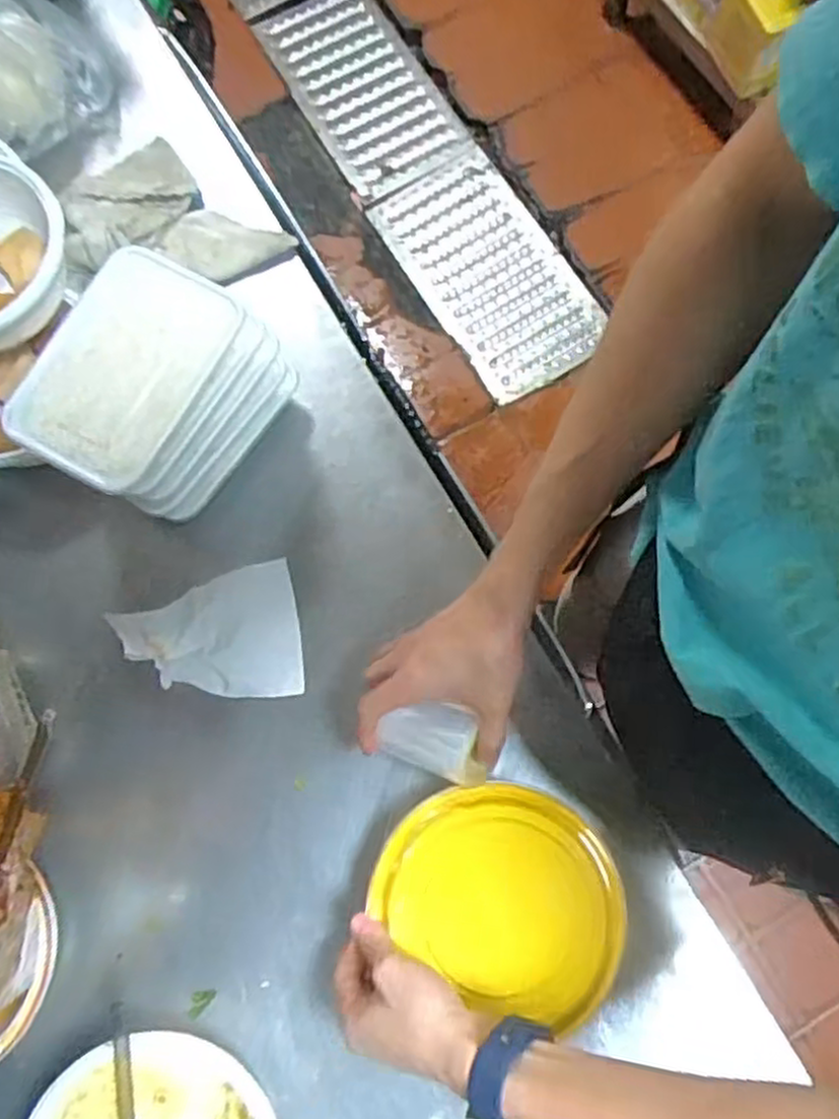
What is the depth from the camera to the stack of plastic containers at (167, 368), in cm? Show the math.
Opposite edges: (223, 288), (85, 484)
Real span across the view ~ 18.4 cm
Span in the image = sqrt((223 - 85)**2 + (484 - 288)**2) = 240 px
Focal length ~ 770 px
Distance from the camera = focal length * real span / span in the image = 770 * 18.4 / 240 = 59.0 cm
